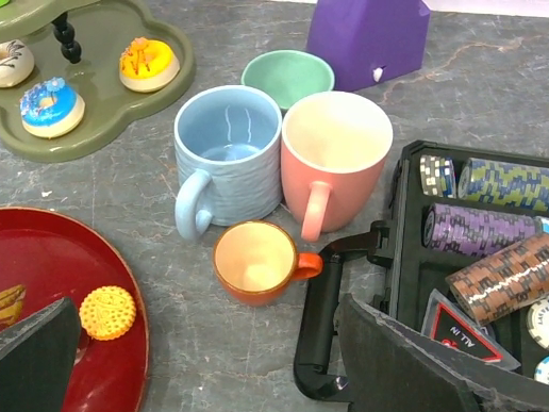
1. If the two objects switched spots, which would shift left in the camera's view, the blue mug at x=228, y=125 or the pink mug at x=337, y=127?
The pink mug.
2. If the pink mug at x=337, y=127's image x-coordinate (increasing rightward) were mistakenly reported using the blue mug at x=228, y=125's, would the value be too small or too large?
Too small.
